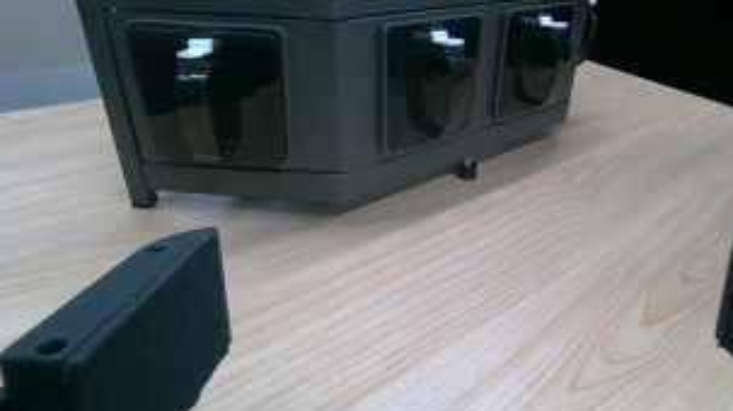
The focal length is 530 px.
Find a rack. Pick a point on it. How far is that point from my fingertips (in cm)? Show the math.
Where the fingertips would meet: at (461, 248), depth ≈ 11.4 cm
Rack: at (339, 78), depth ≈ 33.2 cm
Ahead = object depth - fingertip depth = 33.2 - 11.4 = 21.8 cm
Right of the fingertips ≈ -5.8 cm
Down from the fingertips ≈ -9.3 cm
Distance = √(ahead² + right² + down²) = √(21.8² + (-5.8)² + (-9.3)²) = 24.4 cm
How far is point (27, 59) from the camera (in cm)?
138.5
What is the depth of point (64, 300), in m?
0.300
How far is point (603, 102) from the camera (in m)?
0.720
